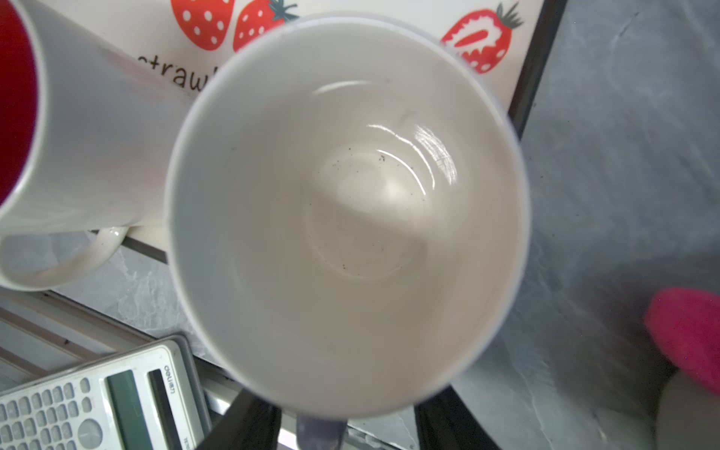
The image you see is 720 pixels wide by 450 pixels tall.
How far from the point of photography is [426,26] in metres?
0.14

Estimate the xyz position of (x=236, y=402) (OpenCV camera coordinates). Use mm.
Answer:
(-31, 47, 69)

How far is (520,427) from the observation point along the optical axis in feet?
0.45

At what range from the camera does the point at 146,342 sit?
18.0 centimetres

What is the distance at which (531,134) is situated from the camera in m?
0.13

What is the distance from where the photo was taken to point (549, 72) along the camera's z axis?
0.425ft

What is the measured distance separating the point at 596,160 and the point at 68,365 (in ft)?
1.21

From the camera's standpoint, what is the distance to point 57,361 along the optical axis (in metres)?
0.19

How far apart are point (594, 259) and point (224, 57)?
234mm

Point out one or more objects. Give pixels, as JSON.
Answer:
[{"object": "lavender cup", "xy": [351, 218]}]

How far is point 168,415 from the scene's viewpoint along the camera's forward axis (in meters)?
0.16

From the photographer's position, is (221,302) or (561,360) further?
(561,360)

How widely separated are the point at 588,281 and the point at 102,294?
306 millimetres

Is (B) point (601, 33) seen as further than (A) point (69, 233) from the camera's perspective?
No

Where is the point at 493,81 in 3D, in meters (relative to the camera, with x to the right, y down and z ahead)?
(0.073, -0.065, 0.129)

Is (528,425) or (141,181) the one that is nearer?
(141,181)

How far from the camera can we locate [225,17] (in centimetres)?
15.5

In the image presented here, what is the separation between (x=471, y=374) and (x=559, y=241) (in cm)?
8.2
